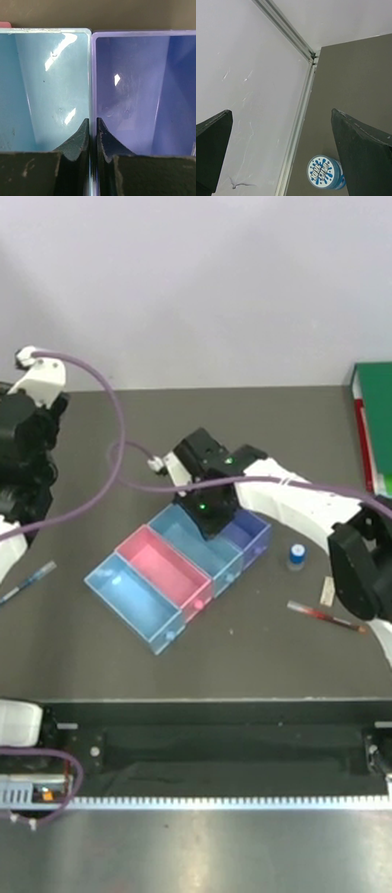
Tell me if the round blue tape roll at column 325, row 172 is further right than the fingers. (yes/no)
=> Yes.
Along the approach direction, how far is the round blue tape roll at column 325, row 172 past the fingertips?
=> About 1.4 cm.
